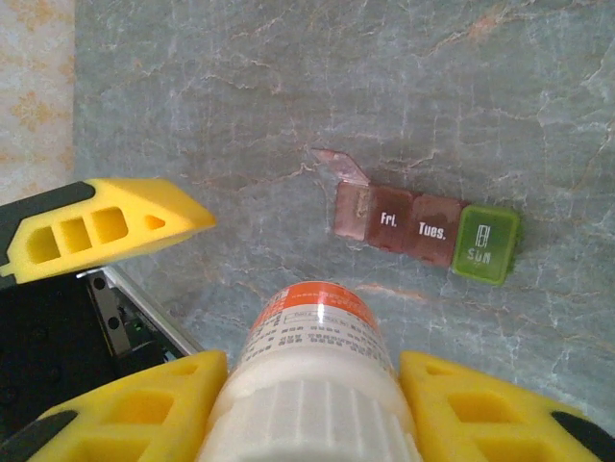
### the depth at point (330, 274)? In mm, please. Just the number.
299

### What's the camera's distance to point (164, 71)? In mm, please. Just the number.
397

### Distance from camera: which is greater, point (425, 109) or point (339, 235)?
point (339, 235)

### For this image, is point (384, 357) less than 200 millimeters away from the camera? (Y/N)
Y.

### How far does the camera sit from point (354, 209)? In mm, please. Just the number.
251

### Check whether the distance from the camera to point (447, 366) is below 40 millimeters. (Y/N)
N.

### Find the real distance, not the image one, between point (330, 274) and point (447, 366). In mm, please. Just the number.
218

